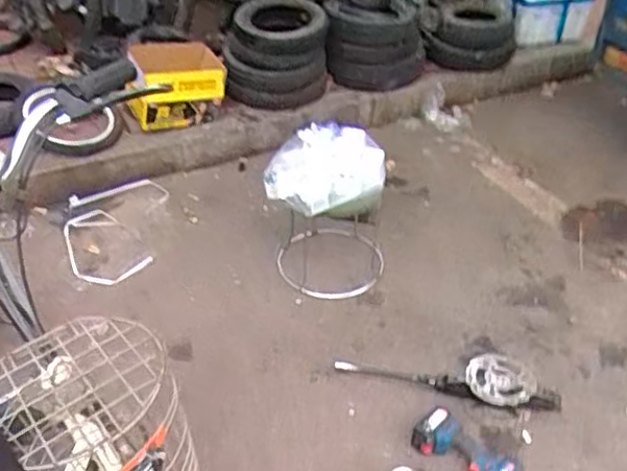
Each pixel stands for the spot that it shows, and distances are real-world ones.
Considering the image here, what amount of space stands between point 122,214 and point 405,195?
3.365ft

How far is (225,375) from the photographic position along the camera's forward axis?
6.021ft

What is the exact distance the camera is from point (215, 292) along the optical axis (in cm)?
208.2

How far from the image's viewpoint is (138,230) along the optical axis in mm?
2262

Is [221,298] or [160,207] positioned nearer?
[221,298]

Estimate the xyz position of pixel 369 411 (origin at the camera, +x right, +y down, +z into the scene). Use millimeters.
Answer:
(147, 461, 1733)

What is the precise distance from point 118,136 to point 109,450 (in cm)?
162.4

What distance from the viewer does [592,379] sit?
1823 millimetres

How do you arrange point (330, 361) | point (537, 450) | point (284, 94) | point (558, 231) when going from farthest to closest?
point (284, 94), point (558, 231), point (330, 361), point (537, 450)

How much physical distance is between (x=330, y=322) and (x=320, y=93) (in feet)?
3.716

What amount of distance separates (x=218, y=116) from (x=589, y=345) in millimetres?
1453

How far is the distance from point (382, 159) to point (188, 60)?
41.80 inches

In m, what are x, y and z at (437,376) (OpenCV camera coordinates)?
(0.332, 0.377, 1.780)

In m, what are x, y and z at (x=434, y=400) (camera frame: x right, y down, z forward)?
(0.316, 0.432, 1.738)

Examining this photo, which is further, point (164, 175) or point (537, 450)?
point (164, 175)

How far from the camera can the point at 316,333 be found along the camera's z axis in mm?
1956

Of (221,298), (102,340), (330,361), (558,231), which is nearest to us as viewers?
(102,340)

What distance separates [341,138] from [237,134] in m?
0.711

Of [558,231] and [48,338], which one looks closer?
[48,338]

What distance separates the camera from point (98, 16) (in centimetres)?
270.5

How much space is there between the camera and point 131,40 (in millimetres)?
2722

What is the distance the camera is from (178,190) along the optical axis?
240.2cm

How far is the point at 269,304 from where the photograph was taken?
206.2 cm
